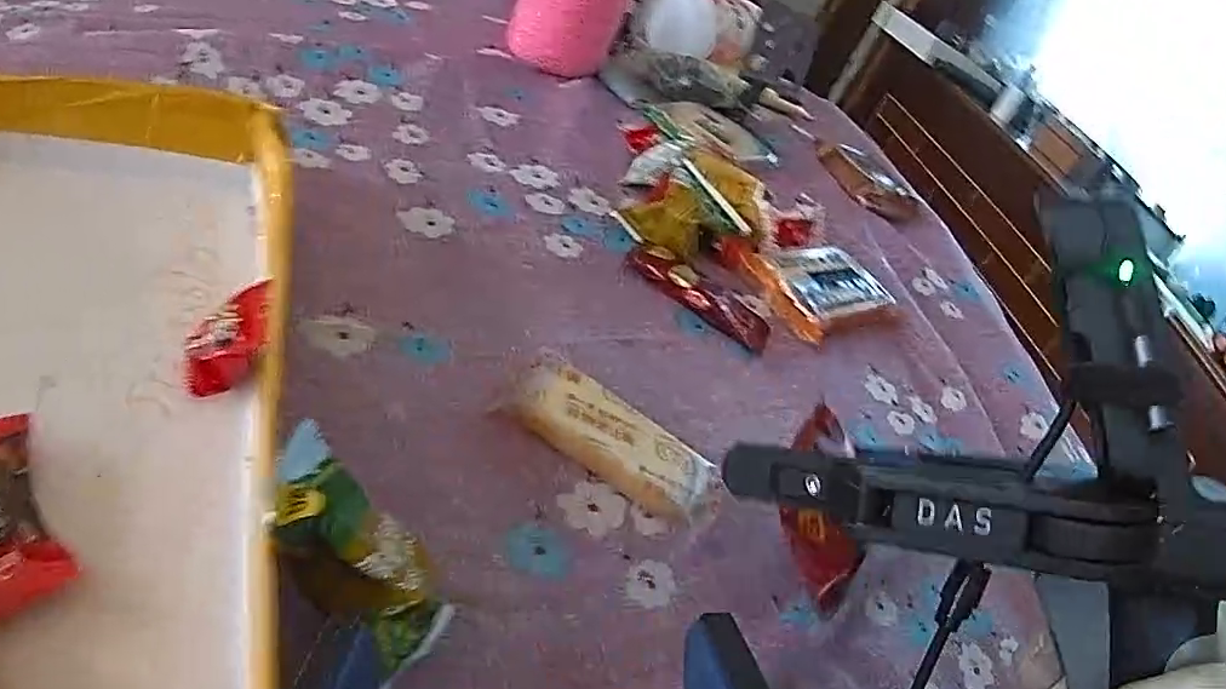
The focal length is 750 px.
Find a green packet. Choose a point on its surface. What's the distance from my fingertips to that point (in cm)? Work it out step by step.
Where the fingertips would meet: pixel (528, 635), depth ≈ 13.1 cm
Green packet: pixel (347, 553), depth ≈ 16.6 cm
Forward = object depth - fingertip depth = 16.6 - 13.1 = 3.5 cm
Right of the fingertips ≈ -4.1 cm
Down from the fingertips ≈ -0.9 cm
Straight-line distance = sqrt(forward^2 + right^2 + down^2) = sqrt(3.5^2 + (-4.1)^2 + (-0.9)^2) = 5.5 cm
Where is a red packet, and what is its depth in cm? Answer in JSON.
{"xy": [4, 553], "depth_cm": 15.7}
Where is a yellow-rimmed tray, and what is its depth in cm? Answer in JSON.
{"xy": [44, 231], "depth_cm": 24.1}
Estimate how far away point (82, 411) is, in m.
0.203
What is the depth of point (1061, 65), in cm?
117.1
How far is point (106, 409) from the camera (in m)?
0.207
